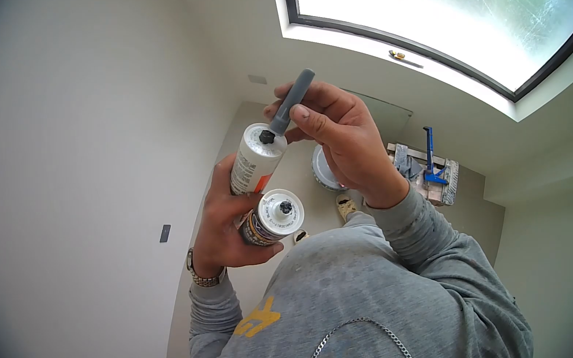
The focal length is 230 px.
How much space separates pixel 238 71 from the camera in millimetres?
1213

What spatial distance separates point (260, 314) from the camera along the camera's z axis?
0.253m

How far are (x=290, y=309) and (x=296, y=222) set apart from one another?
0.392ft

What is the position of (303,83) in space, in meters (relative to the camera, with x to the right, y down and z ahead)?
(0.016, -0.088, 0.195)

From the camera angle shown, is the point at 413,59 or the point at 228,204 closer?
the point at 228,204

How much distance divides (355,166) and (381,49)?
0.911m

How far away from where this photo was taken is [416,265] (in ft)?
1.010

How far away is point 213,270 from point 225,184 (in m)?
0.129

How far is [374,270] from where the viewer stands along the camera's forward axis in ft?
0.832

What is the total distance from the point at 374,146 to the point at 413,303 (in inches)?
6.65

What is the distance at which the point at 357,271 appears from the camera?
0.265 meters

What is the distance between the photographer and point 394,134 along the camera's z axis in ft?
4.311

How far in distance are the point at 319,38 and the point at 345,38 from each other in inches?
4.98

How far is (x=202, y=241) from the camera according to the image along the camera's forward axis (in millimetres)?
276

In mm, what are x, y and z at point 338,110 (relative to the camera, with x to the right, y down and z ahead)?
(52, -69, 216)

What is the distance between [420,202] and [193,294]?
38.0 centimetres

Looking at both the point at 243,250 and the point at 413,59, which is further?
the point at 413,59

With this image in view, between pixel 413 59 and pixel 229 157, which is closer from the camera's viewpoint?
pixel 229 157

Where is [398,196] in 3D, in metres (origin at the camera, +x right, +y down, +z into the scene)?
(0.133, 0.022, 0.243)

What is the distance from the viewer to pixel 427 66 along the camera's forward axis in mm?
777

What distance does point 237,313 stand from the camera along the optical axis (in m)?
0.359
